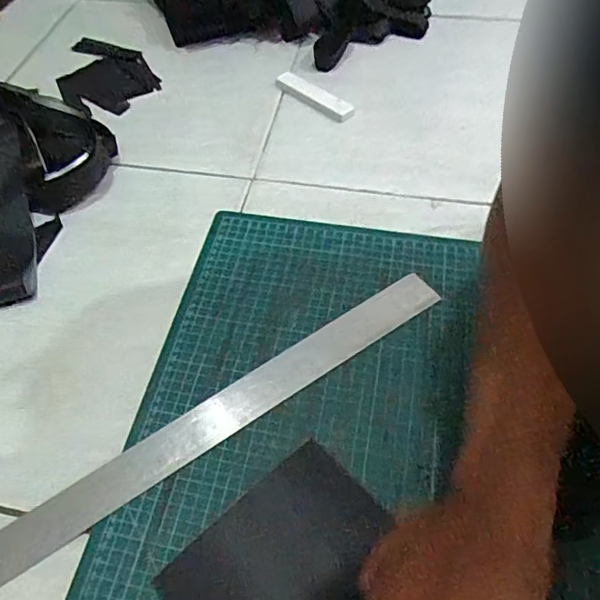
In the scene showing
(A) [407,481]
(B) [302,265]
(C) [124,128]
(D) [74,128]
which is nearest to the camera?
(A) [407,481]

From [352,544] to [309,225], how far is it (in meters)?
0.312

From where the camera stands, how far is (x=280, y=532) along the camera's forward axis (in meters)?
0.376

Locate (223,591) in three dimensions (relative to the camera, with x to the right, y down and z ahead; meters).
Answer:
(-0.053, 0.204, 0.353)

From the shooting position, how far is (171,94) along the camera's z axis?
0.701m

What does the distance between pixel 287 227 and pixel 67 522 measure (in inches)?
13.43

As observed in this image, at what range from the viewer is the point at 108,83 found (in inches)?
27.42

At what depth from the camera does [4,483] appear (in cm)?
39.3

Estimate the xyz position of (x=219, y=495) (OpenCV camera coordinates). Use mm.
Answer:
(-61, 149, 387)

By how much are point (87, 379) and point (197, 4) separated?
0.706 metres

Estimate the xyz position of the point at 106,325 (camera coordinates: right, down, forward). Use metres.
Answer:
(-0.185, 0.024, 0.487)

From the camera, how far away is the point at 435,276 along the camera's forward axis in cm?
50.5

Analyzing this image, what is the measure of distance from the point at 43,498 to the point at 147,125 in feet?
1.507

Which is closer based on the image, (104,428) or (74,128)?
(104,428)

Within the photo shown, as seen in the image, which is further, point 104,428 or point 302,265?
point 302,265

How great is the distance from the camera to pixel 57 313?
49.0 centimetres

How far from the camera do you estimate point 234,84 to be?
711 mm

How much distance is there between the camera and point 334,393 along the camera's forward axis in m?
0.439

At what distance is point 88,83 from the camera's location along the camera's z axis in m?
0.689

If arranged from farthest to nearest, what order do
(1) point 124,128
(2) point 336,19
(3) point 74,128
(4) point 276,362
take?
(2) point 336,19 → (1) point 124,128 → (3) point 74,128 → (4) point 276,362

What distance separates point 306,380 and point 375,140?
337mm

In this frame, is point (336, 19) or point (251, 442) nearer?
point (251, 442)

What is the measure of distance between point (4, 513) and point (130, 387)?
136 mm
